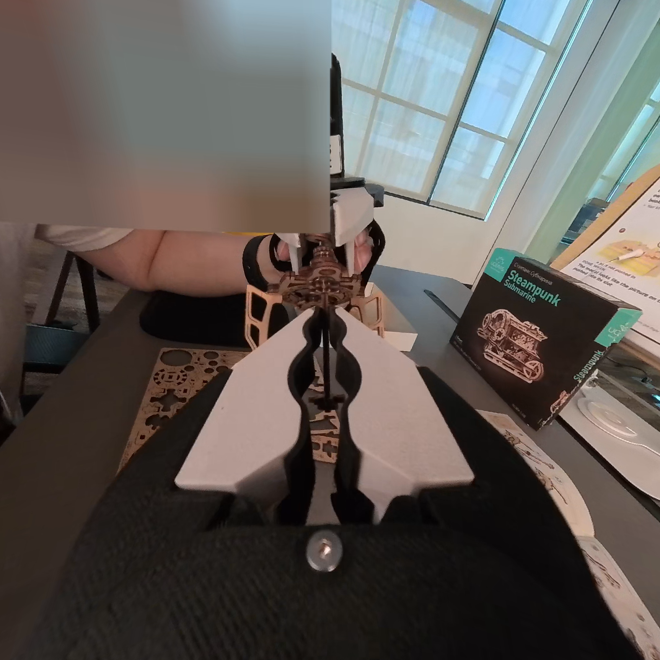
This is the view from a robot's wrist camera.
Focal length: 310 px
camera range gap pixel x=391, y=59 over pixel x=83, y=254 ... 211.9 cm
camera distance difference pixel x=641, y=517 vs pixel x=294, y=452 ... 23.5 cm
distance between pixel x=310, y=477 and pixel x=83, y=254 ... 37.5 cm
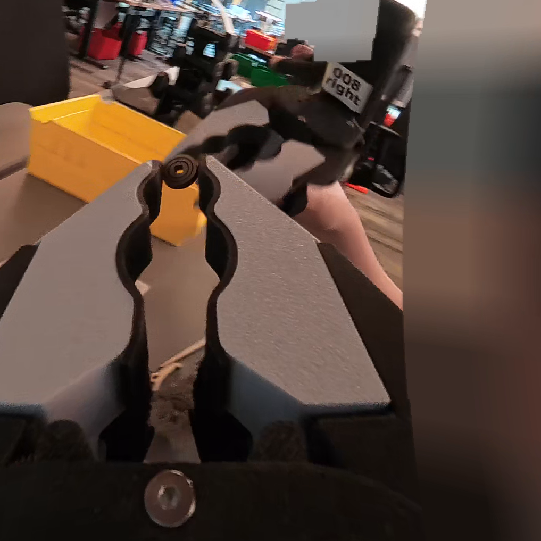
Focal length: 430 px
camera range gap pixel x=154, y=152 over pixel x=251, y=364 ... 66.9 cm
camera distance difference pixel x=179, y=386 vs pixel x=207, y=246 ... 31.6 cm
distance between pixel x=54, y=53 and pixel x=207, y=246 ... 131.2 cm
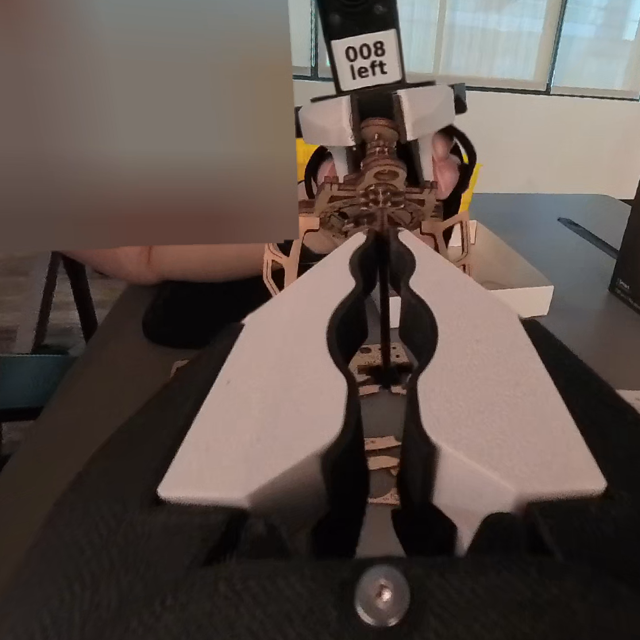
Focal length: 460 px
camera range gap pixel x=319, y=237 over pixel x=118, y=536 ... 8.2 cm
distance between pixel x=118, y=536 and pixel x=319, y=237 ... 10.2 cm
